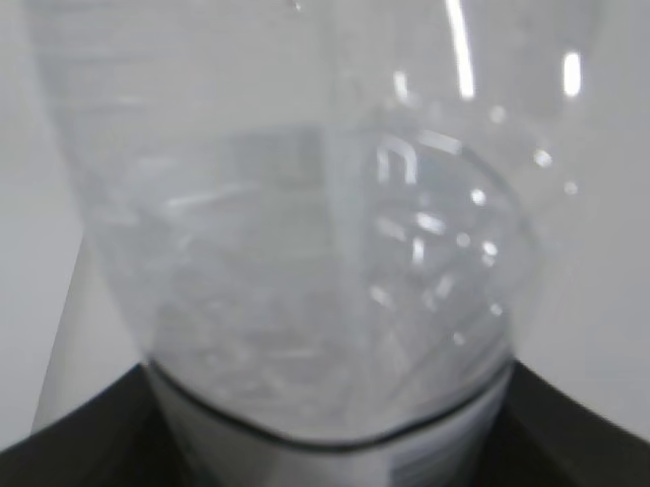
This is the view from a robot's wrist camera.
[INFO] the spot at pixel x=39, y=368 distance from the spot at pixel x=69, y=376 (centimetres): 3.4
[INFO] the spot at pixel x=15, y=120 distance from lens (centimetres): 41.0
[INFO] which farther the spot at pixel x=49, y=337 vs the spot at pixel x=3, y=60: spot at pixel x=49, y=337
[INFO] the spot at pixel x=39, y=368 observed depth (centimetres): 43.6
[INFO] distance from camera to the spot at pixel x=569, y=428 (centimetres): 7.2
[INFO] the spot at pixel x=69, y=376 depth estimate (centimetres): 46.4
[INFO] the spot at pixel x=10, y=126 depth (from camera) (centimetres): 40.4
